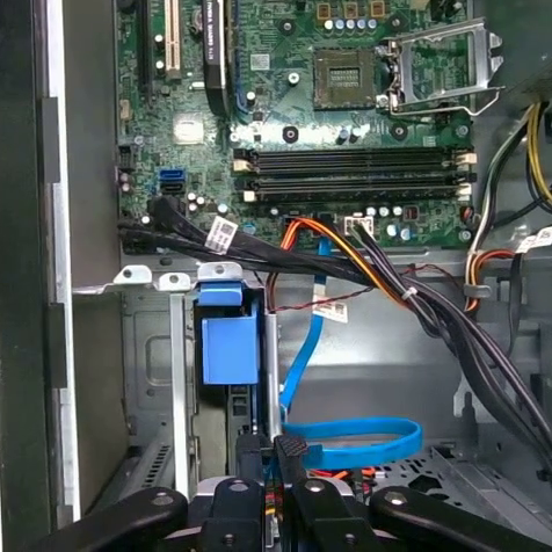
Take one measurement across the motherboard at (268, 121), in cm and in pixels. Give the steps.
Physical size ≈ 24.5 cm
Edges: (118, 121), (470, 121)
Size in pixels = 470 - 118 = 352 px
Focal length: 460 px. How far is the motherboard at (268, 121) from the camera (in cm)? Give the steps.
Depth = focal length · physical size / size in pixels = 460 · 24.5 / 352 = 32.0 cm
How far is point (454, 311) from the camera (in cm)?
25.5
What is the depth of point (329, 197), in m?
0.307
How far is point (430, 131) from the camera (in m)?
0.318
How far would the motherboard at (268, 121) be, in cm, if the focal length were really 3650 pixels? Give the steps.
Depth = focal length · physical size / size in pixels = 3650 · 24.5 / 352 = 254.0 cm
